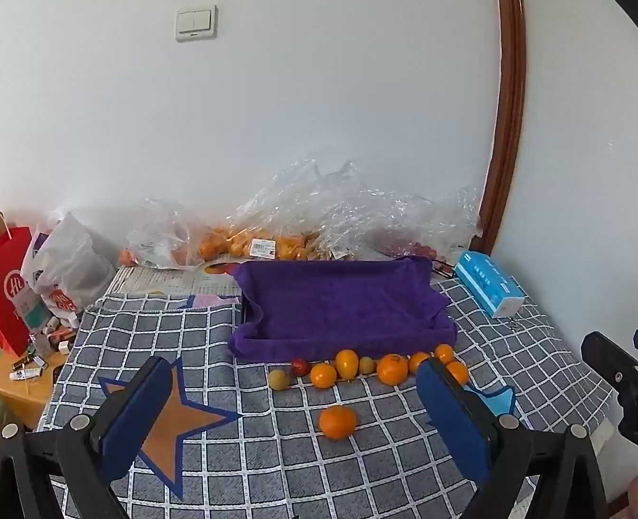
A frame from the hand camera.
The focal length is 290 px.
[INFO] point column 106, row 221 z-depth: 581 mm
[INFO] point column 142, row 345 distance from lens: 361 mm
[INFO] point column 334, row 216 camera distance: 612 mm
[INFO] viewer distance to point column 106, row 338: 348 mm
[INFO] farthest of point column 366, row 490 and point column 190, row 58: point column 190, row 58
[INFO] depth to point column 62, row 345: 473 mm
